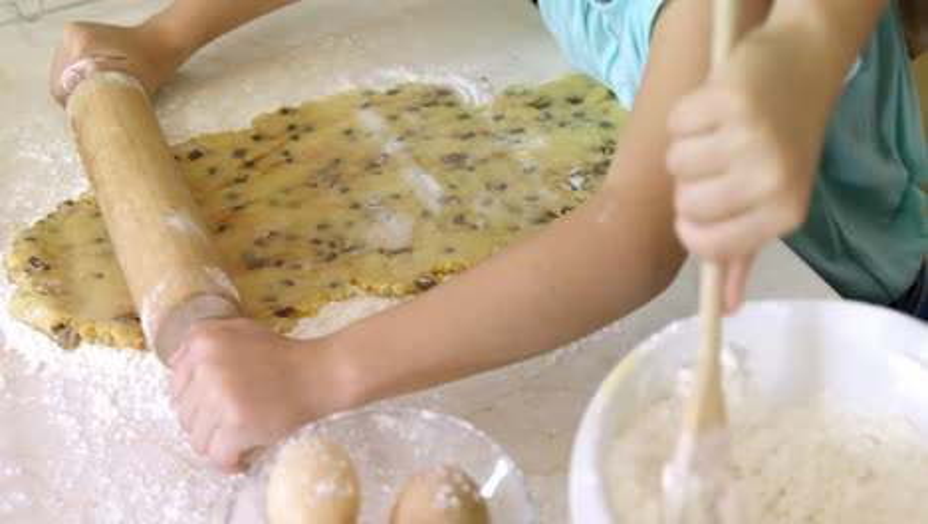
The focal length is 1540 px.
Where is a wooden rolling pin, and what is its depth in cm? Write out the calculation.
Position in the image: (147, 211)
Edges: (94, 74), (191, 324)
Size in the image = √((191 - 94)² + (324 - 74)²) = 268 px
Real size ≈ 21.0 cm
Distance = focal length · real size / size in the image = 1540 · 21.0 / 268 = 120.7 cm
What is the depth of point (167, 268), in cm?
113.4
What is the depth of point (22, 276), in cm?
126.0
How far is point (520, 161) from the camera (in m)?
1.35
